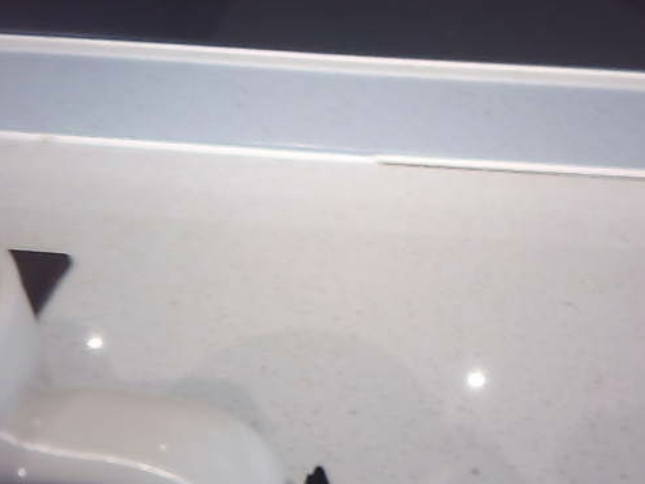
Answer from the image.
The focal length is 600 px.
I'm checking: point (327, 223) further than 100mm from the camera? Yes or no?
yes
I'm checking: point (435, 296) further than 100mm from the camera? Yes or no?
yes
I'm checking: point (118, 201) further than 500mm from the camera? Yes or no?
no
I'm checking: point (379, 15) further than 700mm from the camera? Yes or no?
no
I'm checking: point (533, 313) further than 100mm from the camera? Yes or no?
yes
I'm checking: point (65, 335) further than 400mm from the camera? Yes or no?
no
